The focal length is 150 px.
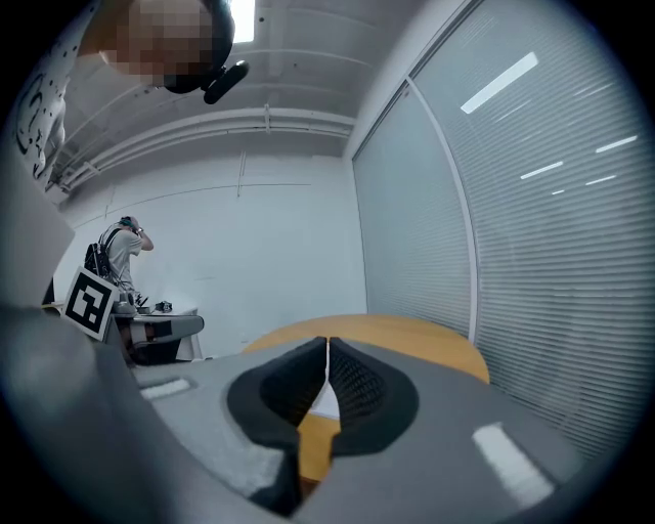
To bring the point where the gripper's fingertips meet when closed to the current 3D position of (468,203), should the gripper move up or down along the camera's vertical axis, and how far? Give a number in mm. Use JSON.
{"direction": "up", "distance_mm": 309}

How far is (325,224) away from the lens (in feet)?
6.01

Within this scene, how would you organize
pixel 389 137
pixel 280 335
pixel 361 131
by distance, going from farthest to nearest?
pixel 361 131 → pixel 389 137 → pixel 280 335

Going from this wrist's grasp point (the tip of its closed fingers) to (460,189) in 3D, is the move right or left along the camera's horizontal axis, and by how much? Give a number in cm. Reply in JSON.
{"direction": "right", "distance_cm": 61.4}

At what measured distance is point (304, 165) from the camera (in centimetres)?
187.0

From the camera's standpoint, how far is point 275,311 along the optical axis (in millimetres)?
1641

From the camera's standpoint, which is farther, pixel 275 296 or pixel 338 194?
pixel 338 194

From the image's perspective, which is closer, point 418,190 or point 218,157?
point 418,190

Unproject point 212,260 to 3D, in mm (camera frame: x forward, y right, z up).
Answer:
(1537, -1333, 10)

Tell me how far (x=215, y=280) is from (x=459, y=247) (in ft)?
7.02

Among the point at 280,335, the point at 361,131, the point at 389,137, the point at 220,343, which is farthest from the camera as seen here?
the point at 220,343

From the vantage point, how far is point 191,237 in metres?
1.49

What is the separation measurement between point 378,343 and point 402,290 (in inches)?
21.58

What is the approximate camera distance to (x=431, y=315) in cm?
77.2

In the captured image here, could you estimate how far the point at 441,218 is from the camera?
2.254 feet

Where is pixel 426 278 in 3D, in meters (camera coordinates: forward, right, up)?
(0.821, 0.580, -0.104)

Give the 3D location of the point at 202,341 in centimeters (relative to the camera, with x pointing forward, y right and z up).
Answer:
(142.5, -151.2, -96.1)

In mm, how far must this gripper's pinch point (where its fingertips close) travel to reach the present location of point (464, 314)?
826

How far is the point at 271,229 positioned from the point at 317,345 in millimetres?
1784

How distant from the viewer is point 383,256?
125.3cm

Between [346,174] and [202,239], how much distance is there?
1.94 m

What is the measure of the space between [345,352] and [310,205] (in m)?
1.90

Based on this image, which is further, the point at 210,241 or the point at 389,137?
the point at 210,241

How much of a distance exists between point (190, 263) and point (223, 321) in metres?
0.79

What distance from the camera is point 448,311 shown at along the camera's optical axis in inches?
25.98

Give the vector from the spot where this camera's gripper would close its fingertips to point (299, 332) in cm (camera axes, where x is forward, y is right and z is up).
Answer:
(71.5, -15.6, -34.8)

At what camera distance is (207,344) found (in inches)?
56.61
